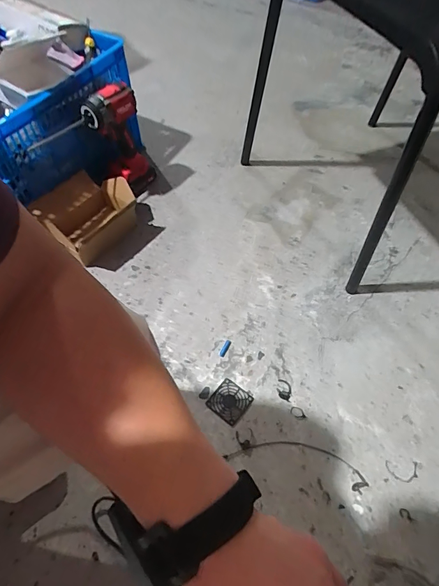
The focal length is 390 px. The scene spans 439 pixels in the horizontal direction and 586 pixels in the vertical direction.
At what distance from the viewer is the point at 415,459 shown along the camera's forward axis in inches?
23.67

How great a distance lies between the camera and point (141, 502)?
233mm

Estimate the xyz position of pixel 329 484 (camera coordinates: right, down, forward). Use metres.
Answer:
(0.166, 0.288, 0.582)

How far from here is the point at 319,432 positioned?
625 millimetres

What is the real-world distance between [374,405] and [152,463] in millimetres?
525

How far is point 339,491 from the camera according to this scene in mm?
576

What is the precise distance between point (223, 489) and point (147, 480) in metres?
0.05

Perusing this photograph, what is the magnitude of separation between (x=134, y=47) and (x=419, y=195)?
3.778 ft

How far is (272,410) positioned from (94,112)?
25.70 inches

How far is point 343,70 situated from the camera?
50.25 inches

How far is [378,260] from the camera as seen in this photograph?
849 millimetres

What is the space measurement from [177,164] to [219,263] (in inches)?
14.30

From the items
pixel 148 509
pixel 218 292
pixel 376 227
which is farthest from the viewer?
pixel 218 292

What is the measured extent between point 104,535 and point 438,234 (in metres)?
0.88

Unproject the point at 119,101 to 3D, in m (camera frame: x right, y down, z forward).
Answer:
(-0.195, -0.372, 0.749)

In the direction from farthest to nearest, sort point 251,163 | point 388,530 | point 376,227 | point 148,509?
point 251,163
point 376,227
point 388,530
point 148,509

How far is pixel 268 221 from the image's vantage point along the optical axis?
2.954ft

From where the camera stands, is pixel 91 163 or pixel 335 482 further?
pixel 91 163

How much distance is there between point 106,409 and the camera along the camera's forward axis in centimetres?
24.3

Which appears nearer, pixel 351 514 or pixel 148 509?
pixel 148 509

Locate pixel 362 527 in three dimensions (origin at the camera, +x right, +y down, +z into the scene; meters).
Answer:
(0.205, 0.335, 0.552)

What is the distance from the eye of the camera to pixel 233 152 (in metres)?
1.02

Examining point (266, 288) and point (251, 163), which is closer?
point (266, 288)
